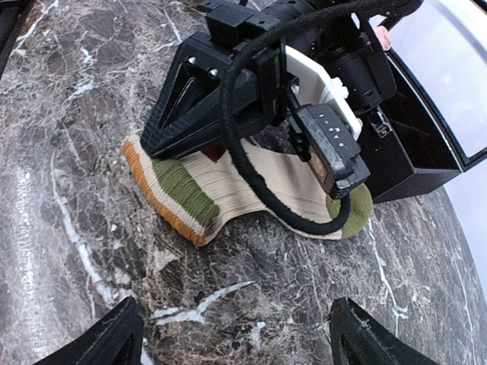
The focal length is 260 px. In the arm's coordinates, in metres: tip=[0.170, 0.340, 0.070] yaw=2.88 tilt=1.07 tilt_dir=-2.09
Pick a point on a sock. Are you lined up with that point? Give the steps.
Sock: at (198, 192)
Where the gripper would land, going straight down: (192, 319)
Error right in the image ≈ -0.007 m, ignoring height (the point only appears right of the landing spot because of the viewpoint)
Error up in the image ≈ 0.078 m
Image right, in the arm's axes = (cos(yaw), sin(yaw)) = (cos(2.88), sin(2.88)) = (-0.966, 0.259)
Image up, in the arm's axes = (-sin(yaw), cos(yaw)) = (-0.259, -0.966)
Move = error right × image right + error up × image up = -0.007 × (-0.966, 0.259) + 0.078 × (-0.259, -0.966) = (-0.013, -0.077) m
Goal = tip + move = (0.170, 0.340) + (-0.013, -0.077) = (0.157, 0.263) m
Distance to move = √((-0.013)² + (-0.077)²) = 0.078 m
Lined up (within 0.02 m)? 0.078 ≥ 0.02, so no
